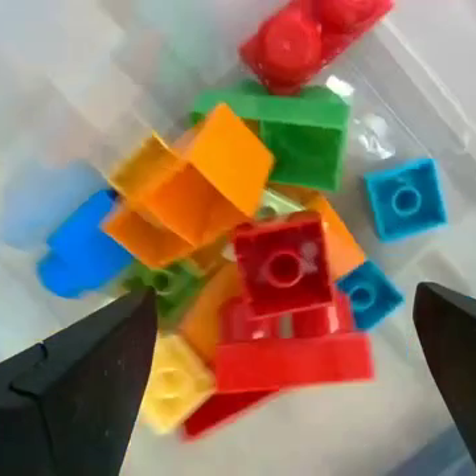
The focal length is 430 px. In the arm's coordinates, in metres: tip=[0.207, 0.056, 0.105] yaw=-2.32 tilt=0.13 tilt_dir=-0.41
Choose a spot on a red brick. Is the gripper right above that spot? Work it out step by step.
Red brick: at (284, 270)
Spot straight below the gripper: (292, 261)
Error right in the image ≈ -0.003 m
Error up in the image ≈ -0.003 m
Image right, in the arm's axes = (cos(yaw), sin(yaw)) = (cos(-2.32), sin(-2.32)) = (-0.681, -0.732)
Image up, in the arm's axes = (-sin(yaw), cos(yaw)) = (0.732, -0.681)
Move = error right · image right + error up · image up = -0.003 · (-0.681, -0.732) + (-0.003) · (0.732, -0.681) = (0.000, 0.004) m
Target = tip + move = (0.207, 0.056) + (0.000, 0.004) = (0.207, 0.060) m
Length of the move = √(0.000² + 0.004²) = 0.004 m
Lined up (within 0.02 m)? 0.004 < 0.02, so yes
